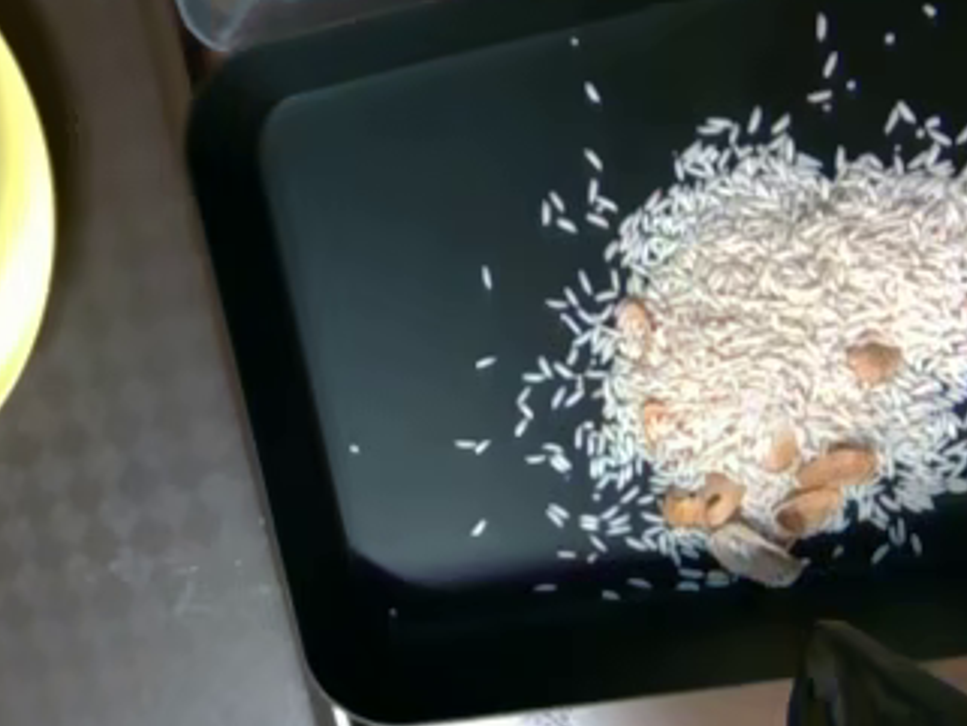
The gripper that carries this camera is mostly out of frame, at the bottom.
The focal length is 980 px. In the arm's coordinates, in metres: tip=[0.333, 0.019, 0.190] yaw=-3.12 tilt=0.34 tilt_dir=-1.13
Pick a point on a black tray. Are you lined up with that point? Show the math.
Black tray: pixel (387, 131)
Where the gripper would land: (445, 387)
Offset right in the picture ≈ -0.017 m
Offset up in the picture ≈ 0.074 m
Picture right, in the arm's axes = (cos(yaw), sin(yaw)) = (cos(-3.12), sin(-3.12)) = (-1.000, -0.022)
Picture up, in the arm's axes = (-sin(yaw), cos(yaw)) = (0.022, -1.000)
Move = offset right · picture right + offset up · picture up = -0.017 · (-1.000, -0.022) + 0.074 · (0.022, -1.000) = (0.019, -0.074) m
New position = tip + move = (0.333, 0.019) + (0.019, -0.074) = (0.352, -0.055) m
Distance to move = √(0.019² + (-0.074)²) = 0.076 m
Lined up (within 0.02 m)? 0.076 ≥ 0.02, so no
